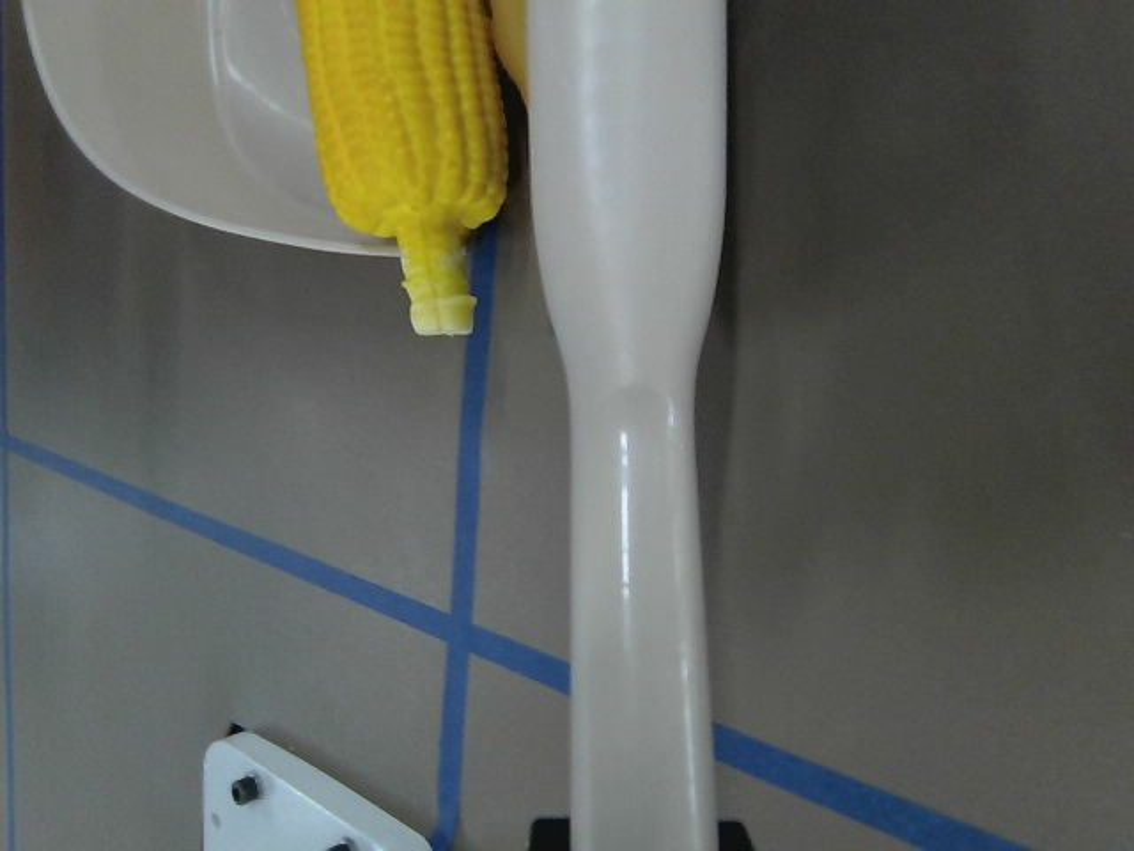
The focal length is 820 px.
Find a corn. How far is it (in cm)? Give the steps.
Pixel: (403, 89)
Endpoints: (324, 175), (506, 148)
Apparent size = √((506 − 324)² + (175 − 148)²) = 184 px
Real size ≈ 5.2 cm
Distance from the camera = focal length × real size ÷ apparent size = 820 × 5.2 ÷ 184 = 23.2 cm
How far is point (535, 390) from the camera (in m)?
0.247
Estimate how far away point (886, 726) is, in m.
0.191
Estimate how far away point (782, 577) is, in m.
0.204
